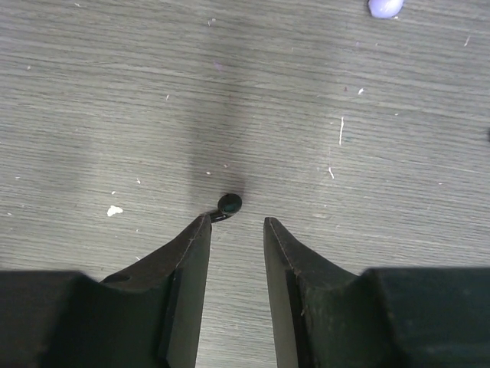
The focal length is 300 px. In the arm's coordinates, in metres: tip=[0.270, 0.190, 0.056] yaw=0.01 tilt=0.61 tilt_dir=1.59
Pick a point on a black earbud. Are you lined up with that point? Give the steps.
Black earbud: pixel (230, 202)
Spot straight below the gripper: (238, 197)
Error right in the picture ≈ -0.004 m
Error up in the picture ≈ -0.003 m
Picture right, in the arm's axes = (cos(yaw), sin(yaw)) = (cos(0.01), sin(0.01)) = (1.000, 0.010)
Picture up, in the arm's axes = (-sin(yaw), cos(yaw)) = (-0.010, 1.000)
Move = error right × picture right + error up × picture up = -0.004 × (1.000, 0.010) + (-0.003) × (-0.010, 1.000) = (-0.004, -0.003) m
Goal = tip + move = (0.270, 0.190) + (-0.004, -0.003) = (0.266, 0.187) m
Length of the move = √((-0.004)² + (-0.003)²) = 0.005 m
Lined up (within 0.02 m)? 0.005 < 0.02, so yes
